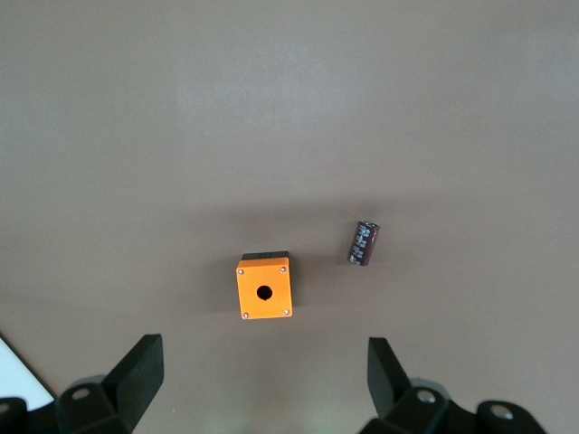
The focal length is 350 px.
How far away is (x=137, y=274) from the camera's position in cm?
54.1

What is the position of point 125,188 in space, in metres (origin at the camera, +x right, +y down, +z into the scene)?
(-0.244, -0.044, 0.511)

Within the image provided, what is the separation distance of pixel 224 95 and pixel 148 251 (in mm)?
259

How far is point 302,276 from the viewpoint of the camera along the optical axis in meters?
0.540

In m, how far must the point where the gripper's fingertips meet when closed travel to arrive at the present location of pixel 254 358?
0.447

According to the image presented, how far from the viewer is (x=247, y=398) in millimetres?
591

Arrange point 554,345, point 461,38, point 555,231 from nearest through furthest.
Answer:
point 461,38
point 555,231
point 554,345

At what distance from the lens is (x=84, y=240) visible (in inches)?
20.83

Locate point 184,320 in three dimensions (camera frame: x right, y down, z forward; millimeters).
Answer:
(-172, 164, 559)

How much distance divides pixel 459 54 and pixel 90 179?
0.546m

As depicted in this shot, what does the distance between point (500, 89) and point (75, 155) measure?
607mm

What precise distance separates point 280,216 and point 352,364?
27.7 centimetres

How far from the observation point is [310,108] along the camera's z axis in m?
0.485

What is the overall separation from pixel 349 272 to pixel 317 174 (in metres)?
0.160

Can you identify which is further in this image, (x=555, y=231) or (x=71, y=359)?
(x=71, y=359)

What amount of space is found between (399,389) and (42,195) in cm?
57.7

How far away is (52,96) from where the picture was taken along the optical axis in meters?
0.483

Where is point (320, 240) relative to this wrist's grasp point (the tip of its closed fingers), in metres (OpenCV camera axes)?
(0.054, -0.027, 0.364)

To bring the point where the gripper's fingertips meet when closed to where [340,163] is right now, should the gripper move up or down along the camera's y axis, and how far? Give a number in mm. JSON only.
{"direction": "up", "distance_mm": 139}

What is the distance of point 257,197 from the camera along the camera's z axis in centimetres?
51.3

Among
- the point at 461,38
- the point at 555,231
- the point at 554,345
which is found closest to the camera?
the point at 461,38

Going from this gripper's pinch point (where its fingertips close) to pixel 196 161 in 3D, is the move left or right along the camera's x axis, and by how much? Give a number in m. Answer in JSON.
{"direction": "left", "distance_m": 0.125}

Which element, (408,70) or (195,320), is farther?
(195,320)

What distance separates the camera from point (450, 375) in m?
0.579

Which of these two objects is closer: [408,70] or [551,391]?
[408,70]

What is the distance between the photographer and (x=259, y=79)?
47.6 cm

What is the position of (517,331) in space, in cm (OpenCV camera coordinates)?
(36.6, 18.3, 56.0)
